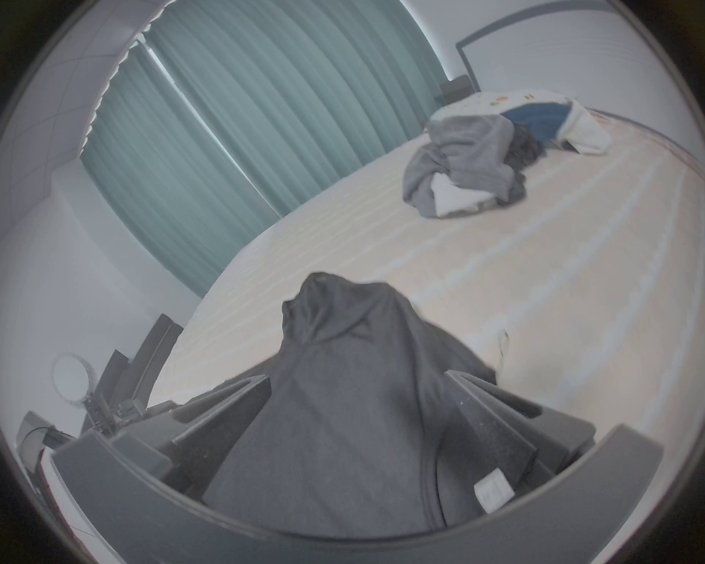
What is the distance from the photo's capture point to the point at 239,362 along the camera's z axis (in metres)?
0.316

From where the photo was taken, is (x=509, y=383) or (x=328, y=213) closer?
(x=509, y=383)

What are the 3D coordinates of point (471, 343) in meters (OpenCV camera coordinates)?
(0.107, 0.055, 0.150)

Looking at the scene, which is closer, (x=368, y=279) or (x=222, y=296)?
(x=368, y=279)

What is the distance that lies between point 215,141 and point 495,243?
1.840 m

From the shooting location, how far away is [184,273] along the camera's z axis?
182.5 centimetres

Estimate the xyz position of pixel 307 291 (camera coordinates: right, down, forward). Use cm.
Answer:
(-7.5, 1.5, 31.7)

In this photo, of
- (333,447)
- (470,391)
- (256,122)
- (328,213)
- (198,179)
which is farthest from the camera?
(198,179)

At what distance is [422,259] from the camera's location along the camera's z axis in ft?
0.829

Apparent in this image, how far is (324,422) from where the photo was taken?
0.541 feet

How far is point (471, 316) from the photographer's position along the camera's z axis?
166 mm

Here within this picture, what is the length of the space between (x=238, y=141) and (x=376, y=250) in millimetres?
1558

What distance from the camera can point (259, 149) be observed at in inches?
46.05

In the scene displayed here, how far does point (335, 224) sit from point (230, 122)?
1408 millimetres

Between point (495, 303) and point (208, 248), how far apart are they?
226.0 centimetres

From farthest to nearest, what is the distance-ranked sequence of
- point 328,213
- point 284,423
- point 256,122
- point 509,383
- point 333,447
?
point 256,122, point 328,213, point 284,423, point 333,447, point 509,383

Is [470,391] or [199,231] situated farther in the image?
[199,231]

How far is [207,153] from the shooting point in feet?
3.648

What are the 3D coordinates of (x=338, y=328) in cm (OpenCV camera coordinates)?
(-1.7, 5.9, 24.4)

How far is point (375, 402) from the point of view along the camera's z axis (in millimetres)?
158

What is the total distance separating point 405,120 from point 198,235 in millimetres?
2121

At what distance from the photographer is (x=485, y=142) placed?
0.666ft

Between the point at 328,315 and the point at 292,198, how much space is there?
1461 mm
